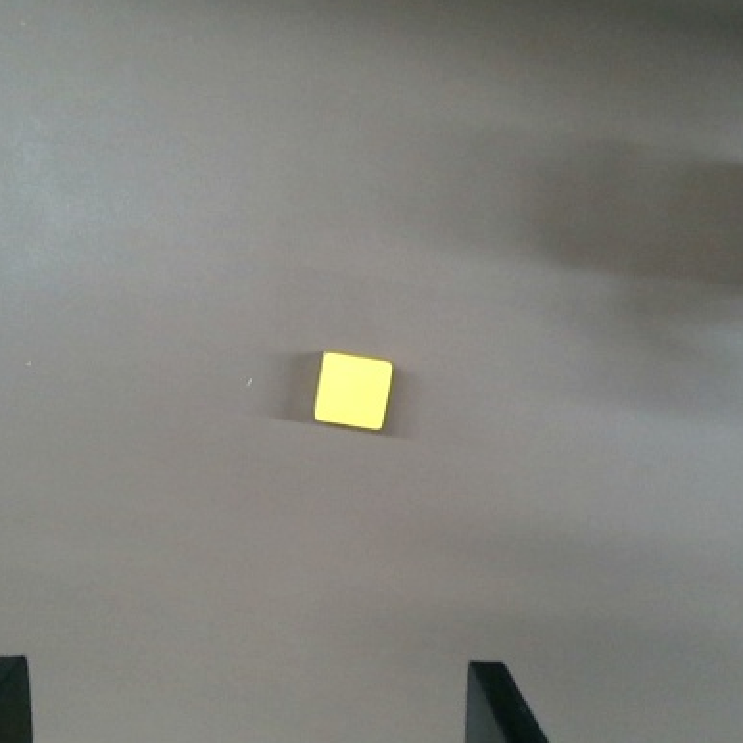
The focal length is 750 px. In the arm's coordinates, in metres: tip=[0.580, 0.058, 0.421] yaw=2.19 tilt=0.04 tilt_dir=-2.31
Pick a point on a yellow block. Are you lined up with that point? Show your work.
Yellow block: at (352, 386)
Spot straight below the gripper: (290, 443)
Offset right in the picture ~ 0.047 m
Offset up in the picture ~ 0.047 m
Picture right, in the arm's axes = (cos(yaw), sin(yaw)) = (cos(2.19), sin(2.19)) = (-0.580, 0.814)
Picture up, in the arm's axes = (-sin(yaw), cos(yaw)) = (-0.814, -0.580)
Move = offset right * picture right + offset up * picture up = 0.047 * (-0.580, 0.814) + 0.047 * (-0.814, -0.580) = (-0.066, 0.011) m
Goal = tip + move = (0.580, 0.058) + (-0.066, 0.011) = (0.514, 0.069) m
Length of the move = sqrt((-0.066)**2 + 0.011**2) = 0.067 m
Lined up (within 0.02 m)? 0.067 >= 0.02, so no
